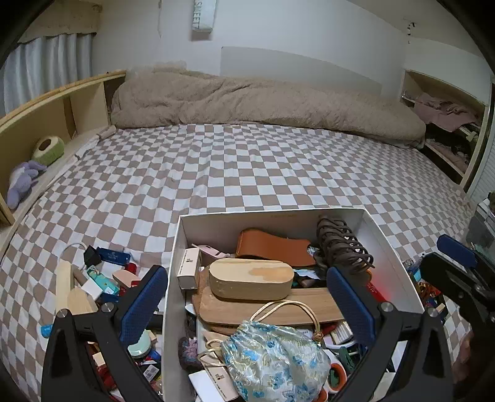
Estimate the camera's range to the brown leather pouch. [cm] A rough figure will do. The distance from the camera to the brown leather pouch is 23 cm.
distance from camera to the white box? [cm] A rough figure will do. The range from the camera to the white box is 19 cm.
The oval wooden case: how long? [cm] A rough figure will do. The true length of the oval wooden case, not its pixel size, is 8 cm.
